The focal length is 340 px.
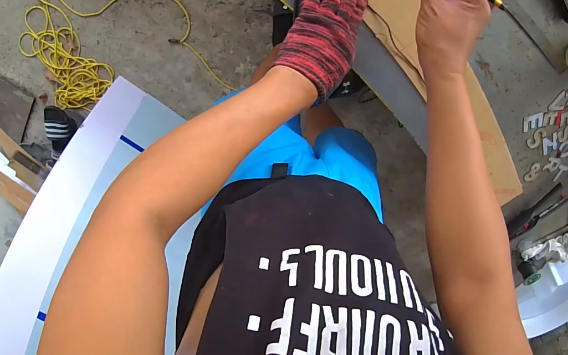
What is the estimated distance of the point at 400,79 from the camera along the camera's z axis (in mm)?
509

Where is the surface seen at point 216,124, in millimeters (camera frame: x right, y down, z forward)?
(-67, -54, 335)

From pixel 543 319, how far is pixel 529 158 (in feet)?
3.595

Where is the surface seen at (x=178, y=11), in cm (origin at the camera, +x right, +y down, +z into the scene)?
(-37.5, -62.1, 110.6)

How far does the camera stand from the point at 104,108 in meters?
1.126

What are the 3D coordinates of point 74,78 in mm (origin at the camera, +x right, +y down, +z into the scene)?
(-881, -451, 1215)

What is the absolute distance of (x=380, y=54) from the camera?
1.585 ft

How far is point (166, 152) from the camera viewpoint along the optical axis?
302 millimetres

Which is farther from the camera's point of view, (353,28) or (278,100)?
(353,28)

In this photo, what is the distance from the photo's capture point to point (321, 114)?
1.147 meters

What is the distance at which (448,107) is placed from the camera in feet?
1.034

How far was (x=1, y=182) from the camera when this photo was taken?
1.075 metres

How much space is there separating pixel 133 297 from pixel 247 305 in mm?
81

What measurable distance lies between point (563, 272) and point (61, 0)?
6.943 feet

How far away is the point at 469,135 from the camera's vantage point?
31.7 cm

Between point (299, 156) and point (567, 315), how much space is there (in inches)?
63.65

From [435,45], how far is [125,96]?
122.5 centimetres

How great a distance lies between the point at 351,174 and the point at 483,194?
289mm

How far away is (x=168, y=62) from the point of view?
48.93 inches
